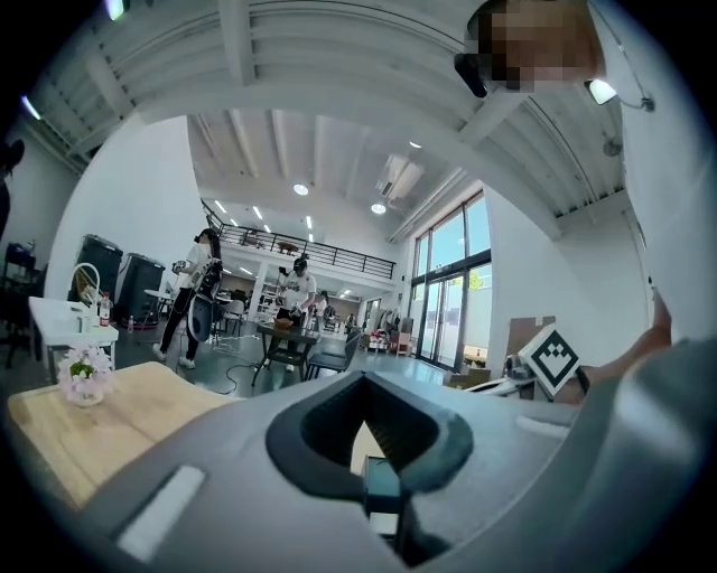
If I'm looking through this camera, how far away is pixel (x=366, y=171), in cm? 501.3 centimeters, roughly.
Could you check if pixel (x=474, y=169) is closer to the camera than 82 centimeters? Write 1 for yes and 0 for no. 0
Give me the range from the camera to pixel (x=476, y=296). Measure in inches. It's roughly 129.1 inches from the lens.
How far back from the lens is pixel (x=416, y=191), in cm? Depth: 502.3 centimeters.
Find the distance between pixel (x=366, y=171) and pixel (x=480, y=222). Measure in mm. Straight line: 3862 millimeters.
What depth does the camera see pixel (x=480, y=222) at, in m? That's 3.415 meters.
